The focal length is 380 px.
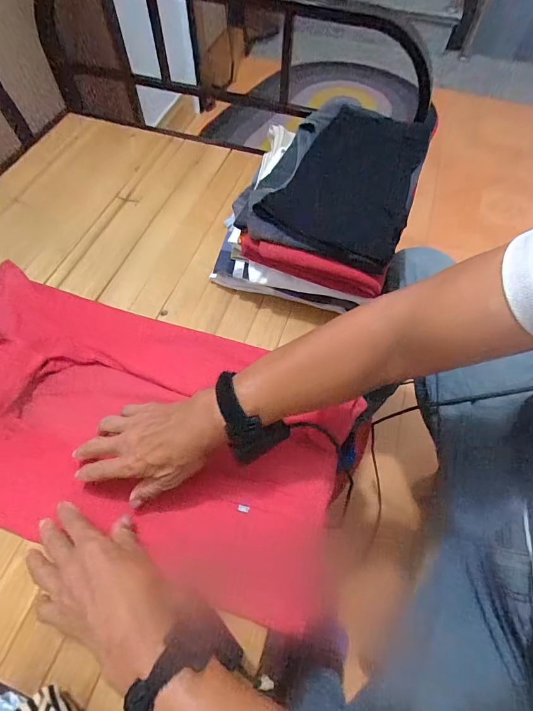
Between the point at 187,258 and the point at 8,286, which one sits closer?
the point at 8,286

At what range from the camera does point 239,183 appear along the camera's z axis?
873 millimetres

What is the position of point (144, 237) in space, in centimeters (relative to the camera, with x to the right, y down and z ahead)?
(-26.4, -25.6, 81.3)

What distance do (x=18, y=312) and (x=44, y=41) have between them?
789 millimetres

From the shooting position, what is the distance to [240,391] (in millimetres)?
379

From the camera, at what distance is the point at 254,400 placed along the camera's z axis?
36.9 cm

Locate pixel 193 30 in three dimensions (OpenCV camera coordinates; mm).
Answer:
(-397, -1770, 2051)

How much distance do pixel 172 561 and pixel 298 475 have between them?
0.176 metres

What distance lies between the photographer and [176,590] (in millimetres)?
325

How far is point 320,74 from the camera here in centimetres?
203.2

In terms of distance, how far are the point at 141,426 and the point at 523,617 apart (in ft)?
1.345

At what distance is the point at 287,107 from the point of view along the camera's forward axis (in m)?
0.822

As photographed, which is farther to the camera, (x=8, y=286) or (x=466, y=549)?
(x=8, y=286)

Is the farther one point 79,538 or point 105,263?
point 105,263

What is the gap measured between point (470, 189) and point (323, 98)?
3.992 feet

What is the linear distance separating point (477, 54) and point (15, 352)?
8.866ft

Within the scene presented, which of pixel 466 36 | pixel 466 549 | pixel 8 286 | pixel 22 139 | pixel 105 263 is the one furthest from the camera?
pixel 466 36

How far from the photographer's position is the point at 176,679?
266mm

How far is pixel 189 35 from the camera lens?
206.9 cm

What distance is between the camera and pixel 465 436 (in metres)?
0.483

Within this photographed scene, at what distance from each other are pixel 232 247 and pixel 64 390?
0.335 m

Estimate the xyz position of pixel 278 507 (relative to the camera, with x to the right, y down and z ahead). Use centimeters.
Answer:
(1.5, 18.7, 46.4)

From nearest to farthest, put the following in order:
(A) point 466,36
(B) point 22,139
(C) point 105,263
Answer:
(C) point 105,263, (B) point 22,139, (A) point 466,36
